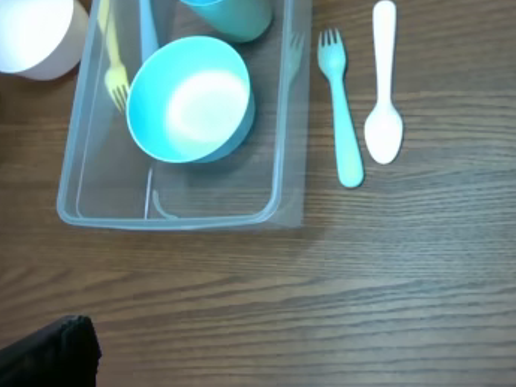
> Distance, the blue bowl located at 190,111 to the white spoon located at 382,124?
Around 18.4 centimeters.
